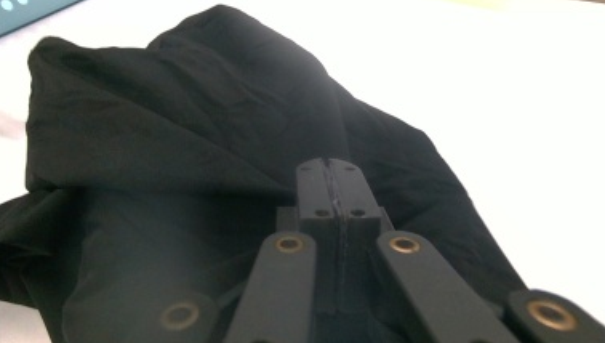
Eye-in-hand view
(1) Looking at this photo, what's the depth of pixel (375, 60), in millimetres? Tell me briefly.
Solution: Looks like 260mm.
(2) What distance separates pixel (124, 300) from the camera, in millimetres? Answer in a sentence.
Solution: It's about 105mm away.
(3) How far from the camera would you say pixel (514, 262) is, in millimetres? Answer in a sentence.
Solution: The camera is 152mm from pixel (514, 262).
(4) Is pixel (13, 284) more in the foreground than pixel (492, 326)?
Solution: no
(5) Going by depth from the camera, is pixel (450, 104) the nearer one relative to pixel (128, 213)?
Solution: no
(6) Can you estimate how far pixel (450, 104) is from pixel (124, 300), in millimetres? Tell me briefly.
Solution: ~205mm
